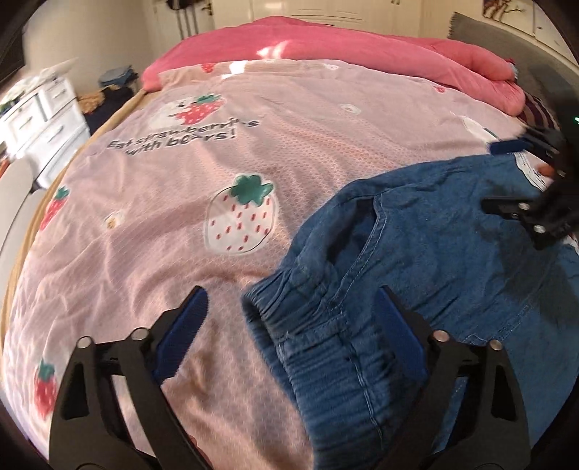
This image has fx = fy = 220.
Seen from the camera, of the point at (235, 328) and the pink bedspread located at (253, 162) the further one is the pink bedspread located at (253, 162).
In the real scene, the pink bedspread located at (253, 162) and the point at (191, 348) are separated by 17.1 cm, point to point.
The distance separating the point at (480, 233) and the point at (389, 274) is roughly 11.3 cm.
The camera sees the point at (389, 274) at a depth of 12.3 cm.
